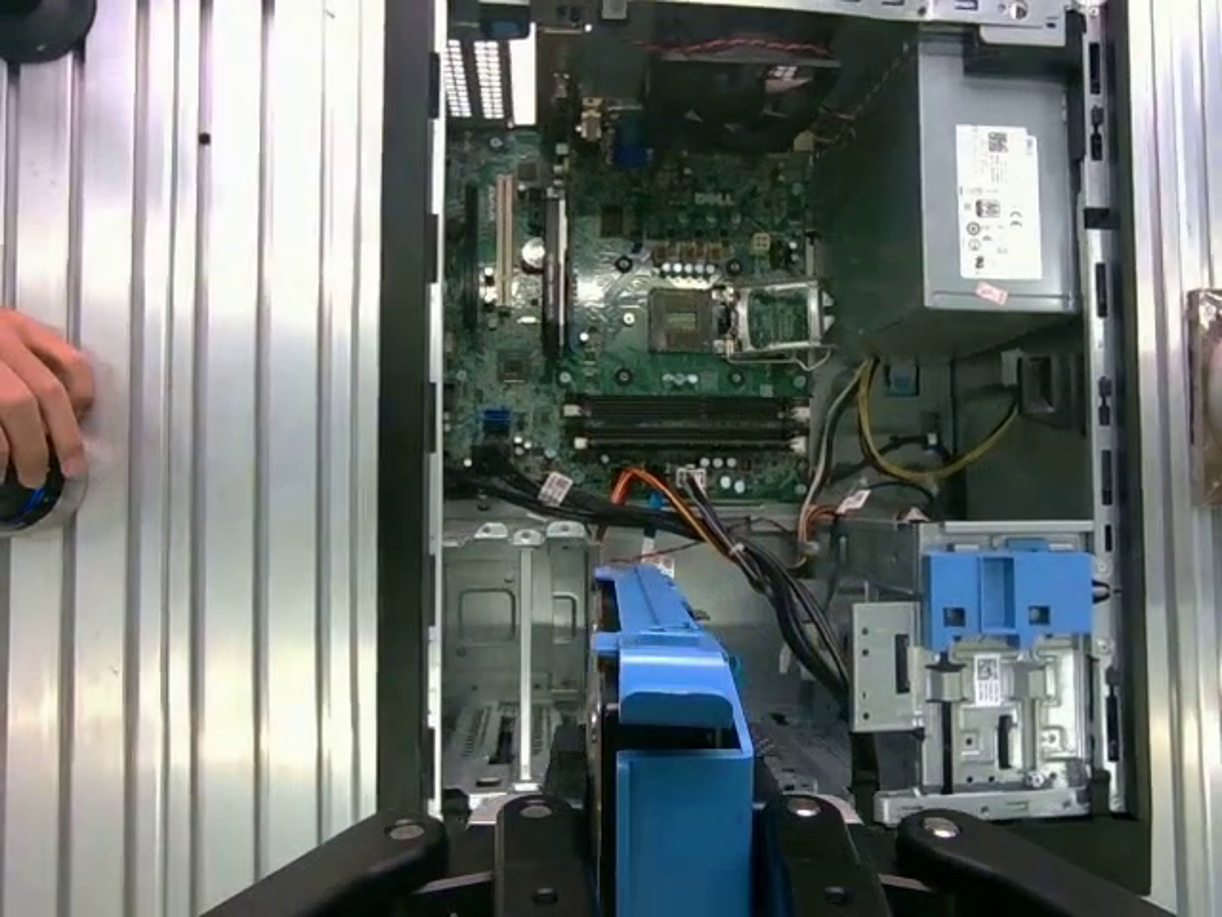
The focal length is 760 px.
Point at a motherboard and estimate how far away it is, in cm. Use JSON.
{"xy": [634, 297], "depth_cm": 50.1}
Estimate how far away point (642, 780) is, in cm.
11.5
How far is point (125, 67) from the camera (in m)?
0.50
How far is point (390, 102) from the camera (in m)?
0.33
